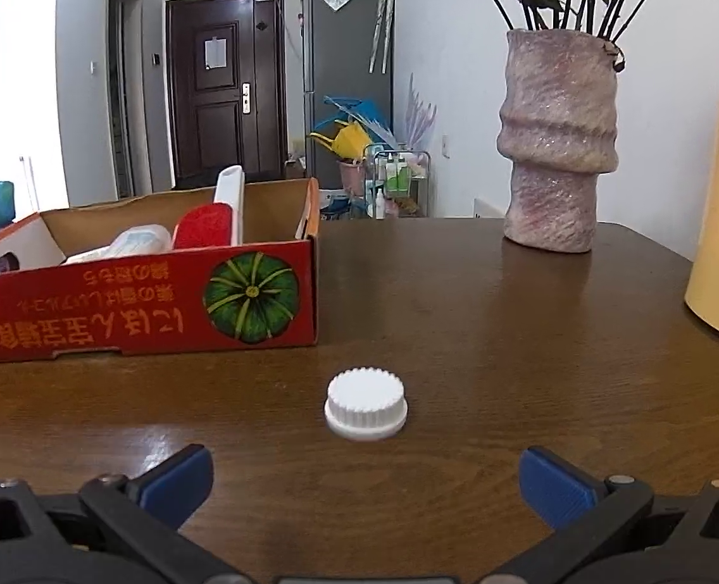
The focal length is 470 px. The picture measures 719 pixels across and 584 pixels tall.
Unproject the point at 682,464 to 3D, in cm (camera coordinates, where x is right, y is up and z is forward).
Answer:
(16.3, -8.3, 18.4)

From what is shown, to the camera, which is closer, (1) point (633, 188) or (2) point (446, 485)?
(2) point (446, 485)

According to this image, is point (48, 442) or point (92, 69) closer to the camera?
point (48, 442)

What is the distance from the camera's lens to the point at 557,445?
208 millimetres

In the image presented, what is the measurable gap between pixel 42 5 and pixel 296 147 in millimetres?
2857

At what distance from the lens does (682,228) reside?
57.7 centimetres

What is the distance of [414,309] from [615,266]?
25.3 centimetres

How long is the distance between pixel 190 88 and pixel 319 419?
4.79 meters

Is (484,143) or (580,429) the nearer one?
(580,429)

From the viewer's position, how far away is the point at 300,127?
4489mm

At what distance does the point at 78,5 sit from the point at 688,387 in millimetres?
3419

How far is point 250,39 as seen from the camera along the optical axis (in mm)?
4093

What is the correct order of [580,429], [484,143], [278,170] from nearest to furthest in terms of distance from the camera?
[580,429], [484,143], [278,170]

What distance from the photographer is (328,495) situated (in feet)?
0.60

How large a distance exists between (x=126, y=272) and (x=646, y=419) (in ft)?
1.04

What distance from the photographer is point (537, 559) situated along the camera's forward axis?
0.192 feet

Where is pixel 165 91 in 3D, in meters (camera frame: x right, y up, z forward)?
(-1.931, 2.049, 4.143)

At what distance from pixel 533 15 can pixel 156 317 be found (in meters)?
0.45

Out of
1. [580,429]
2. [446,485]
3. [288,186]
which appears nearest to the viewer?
[446,485]

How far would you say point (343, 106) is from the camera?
2509 mm

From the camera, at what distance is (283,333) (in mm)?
294

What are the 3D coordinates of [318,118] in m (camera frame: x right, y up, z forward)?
(-0.258, 1.096, 2.826)

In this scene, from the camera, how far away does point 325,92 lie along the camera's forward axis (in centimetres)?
280.7
